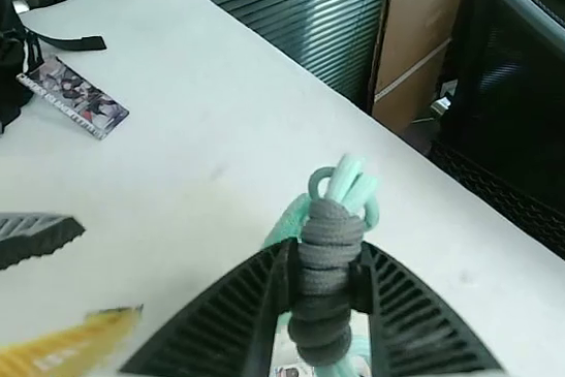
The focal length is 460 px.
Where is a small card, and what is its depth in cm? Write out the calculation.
Pixel: (73, 93)
Opposite edges: (62, 111), (85, 79)
Size in the image = √((85 - 62)² + (111 - 79)²) = 39 px
Actual size ≈ 4.4 cm
Depth = focal length × actual size / size in the image = 460 × 4.4 / 39 = 51.9 cm
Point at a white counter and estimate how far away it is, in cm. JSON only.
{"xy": [154, 135], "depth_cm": 50.9}
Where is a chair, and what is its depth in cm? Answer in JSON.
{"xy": [559, 116], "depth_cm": 52.0}
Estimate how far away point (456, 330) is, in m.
0.098
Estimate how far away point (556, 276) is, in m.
0.493
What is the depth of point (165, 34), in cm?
61.2
